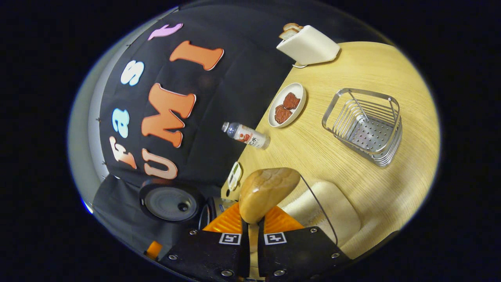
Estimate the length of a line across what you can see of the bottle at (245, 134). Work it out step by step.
Actual span ≈ 19.2 cm
Edge pixels: (222, 125), (268, 144)
Span in pixels = √((268 - 222)² + (144 - 125)²) = 50 px
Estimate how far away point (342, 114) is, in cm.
22.2
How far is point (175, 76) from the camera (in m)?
0.497
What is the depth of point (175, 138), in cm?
67.3
